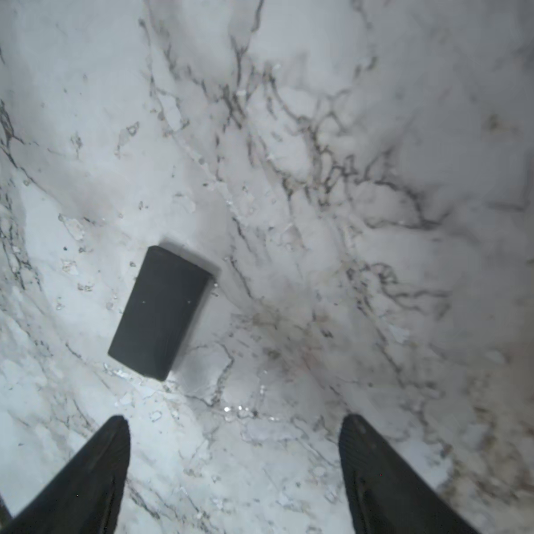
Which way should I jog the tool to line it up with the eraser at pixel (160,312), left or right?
Easy: left.
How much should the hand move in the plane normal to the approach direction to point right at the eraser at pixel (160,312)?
It's 0.026 m to the left and 0.023 m up in the gripper's frame.
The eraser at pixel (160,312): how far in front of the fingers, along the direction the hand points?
Approximately 0.030 m.
